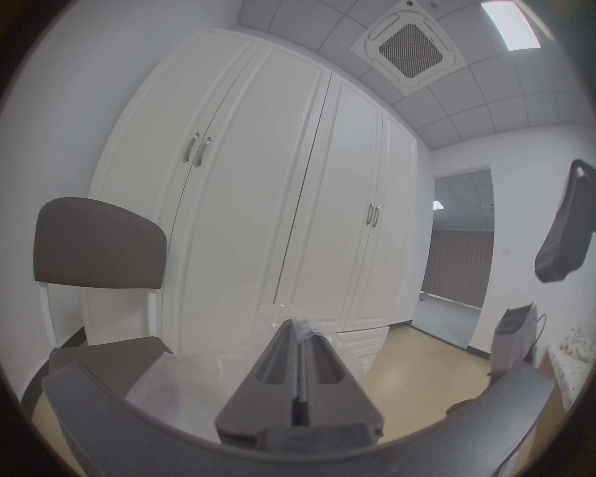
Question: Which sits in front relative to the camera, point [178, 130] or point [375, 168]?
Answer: point [178, 130]

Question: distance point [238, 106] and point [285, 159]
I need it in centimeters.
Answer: 28.2 cm

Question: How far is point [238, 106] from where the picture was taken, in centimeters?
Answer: 48.3 cm

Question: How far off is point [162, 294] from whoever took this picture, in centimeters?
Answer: 42.8 cm

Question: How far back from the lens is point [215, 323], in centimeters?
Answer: 50.3 cm

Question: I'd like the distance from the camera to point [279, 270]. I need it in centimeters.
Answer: 58.7 cm

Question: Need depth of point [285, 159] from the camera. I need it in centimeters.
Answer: 56.9 cm

